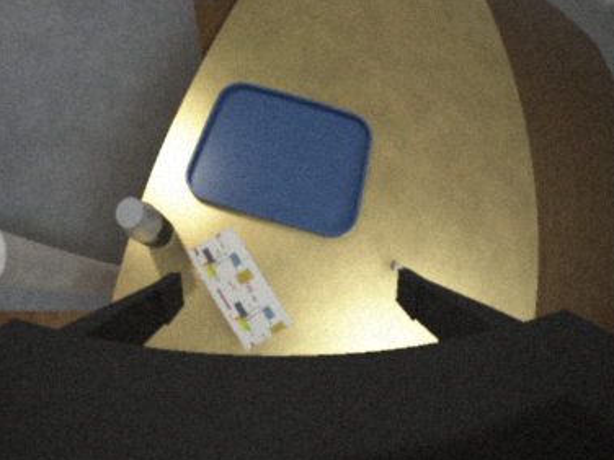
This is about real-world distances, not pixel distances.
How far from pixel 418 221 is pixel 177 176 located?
1.130ft

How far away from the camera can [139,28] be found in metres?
0.64

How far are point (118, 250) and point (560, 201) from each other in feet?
7.97

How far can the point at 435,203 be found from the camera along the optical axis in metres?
0.43

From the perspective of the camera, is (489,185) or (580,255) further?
(580,255)

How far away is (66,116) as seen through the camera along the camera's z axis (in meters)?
0.50

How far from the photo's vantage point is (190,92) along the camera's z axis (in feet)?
1.32

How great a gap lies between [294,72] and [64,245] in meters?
0.72

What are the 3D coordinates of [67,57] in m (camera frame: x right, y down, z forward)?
(-0.512, -0.362, 0.424)

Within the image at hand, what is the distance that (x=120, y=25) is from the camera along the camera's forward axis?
1.807 feet

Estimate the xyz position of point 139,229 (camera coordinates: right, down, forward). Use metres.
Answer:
(-0.164, 0.002, 0.266)

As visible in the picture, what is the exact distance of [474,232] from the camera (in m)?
0.43

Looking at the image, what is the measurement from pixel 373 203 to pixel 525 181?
351 mm

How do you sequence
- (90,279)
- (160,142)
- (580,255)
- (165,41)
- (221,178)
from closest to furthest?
(221,178), (90,279), (165,41), (160,142), (580,255)

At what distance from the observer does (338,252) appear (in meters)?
0.39

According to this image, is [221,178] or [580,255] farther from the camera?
[580,255]

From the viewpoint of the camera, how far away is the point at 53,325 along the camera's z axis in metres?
0.88
